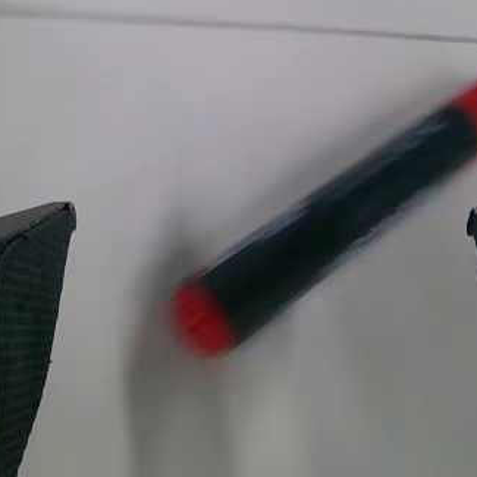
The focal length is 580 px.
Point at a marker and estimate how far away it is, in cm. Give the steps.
Location: (358, 207)
Edge pixels: (335, 176), (378, 232)
Size in pixels = √((378 - 335)² + (232 - 176)²) = 71 px
Real size ≈ 1.8 cm
Depth = focal length · real size / size in pixels = 580 · 1.8 / 71 = 14.7 cm
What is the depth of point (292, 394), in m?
0.125
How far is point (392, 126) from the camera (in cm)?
17.2
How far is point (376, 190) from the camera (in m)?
0.146
